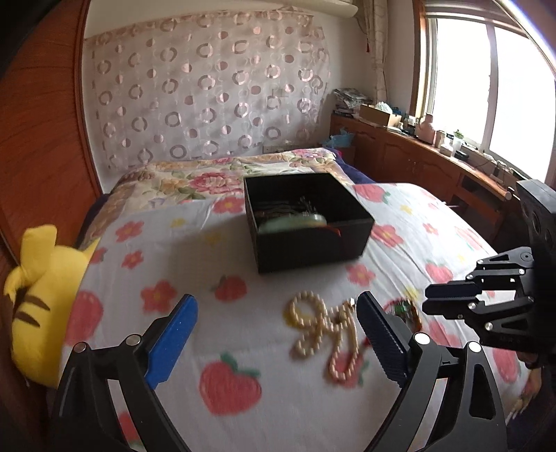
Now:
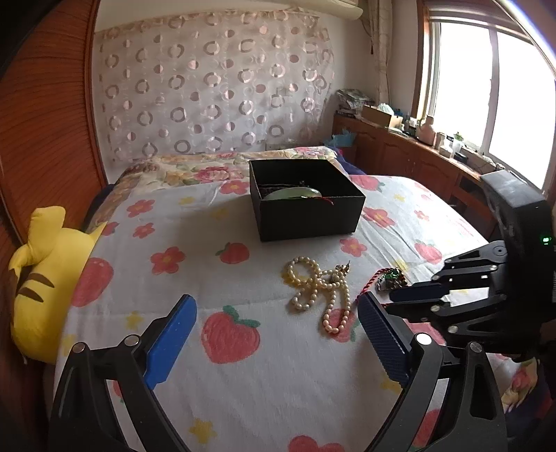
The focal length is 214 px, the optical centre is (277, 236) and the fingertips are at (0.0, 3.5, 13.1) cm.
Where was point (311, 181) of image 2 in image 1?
[312, 196]
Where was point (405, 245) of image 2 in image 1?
[415, 268]
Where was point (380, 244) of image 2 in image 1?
[389, 269]
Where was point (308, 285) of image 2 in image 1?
[312, 326]
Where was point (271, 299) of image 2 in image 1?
[273, 344]
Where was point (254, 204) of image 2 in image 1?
[250, 229]
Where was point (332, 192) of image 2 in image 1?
[336, 214]
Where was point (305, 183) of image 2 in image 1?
[306, 199]
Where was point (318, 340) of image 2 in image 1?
[323, 388]
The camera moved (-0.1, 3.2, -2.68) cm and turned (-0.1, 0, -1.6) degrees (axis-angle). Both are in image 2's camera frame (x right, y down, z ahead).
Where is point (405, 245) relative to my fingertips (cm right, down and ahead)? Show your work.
Same point in image 1: (415, 268)
Lens distortion: too large to triangulate
Estimated depth ≈ 25.7 cm
Right of the camera ≈ 17.6 cm
Down from the camera ≈ 1.2 cm
Offset = (right, down, depth) - fingertips = (17.6, 1.2, 25.7) - (0.0, 3.5, 13.1) = (17.6, -2.3, 12.6) cm
Between the fingers? no
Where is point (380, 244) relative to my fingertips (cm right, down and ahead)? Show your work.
Same point in image 1: (389, 269)
Lens distortion: too large to triangulate
Estimated depth ≈ 25.7 cm
Right of the camera ≈ 13.4 cm
Down from the camera ≈ 1.1 cm
Offset = (right, down, depth) - fingertips = (13.4, 1.1, 25.7) - (0.0, 3.5, 13.1) = (13.4, -2.4, 12.6) cm
Between the fingers? no
